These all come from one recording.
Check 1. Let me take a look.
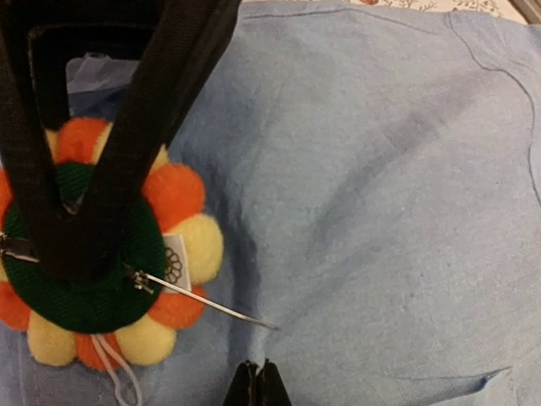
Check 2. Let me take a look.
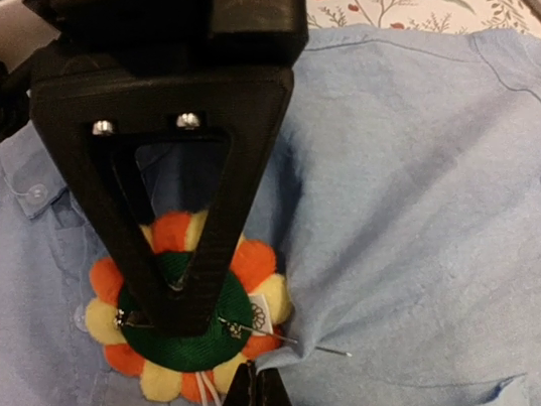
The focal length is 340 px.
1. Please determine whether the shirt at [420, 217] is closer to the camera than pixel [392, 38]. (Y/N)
Y
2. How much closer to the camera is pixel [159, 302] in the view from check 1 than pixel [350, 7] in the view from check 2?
100 mm
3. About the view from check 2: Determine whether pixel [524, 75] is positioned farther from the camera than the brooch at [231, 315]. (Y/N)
Y
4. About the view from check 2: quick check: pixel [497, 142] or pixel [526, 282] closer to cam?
pixel [526, 282]
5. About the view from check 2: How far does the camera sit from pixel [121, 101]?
approx. 69 mm
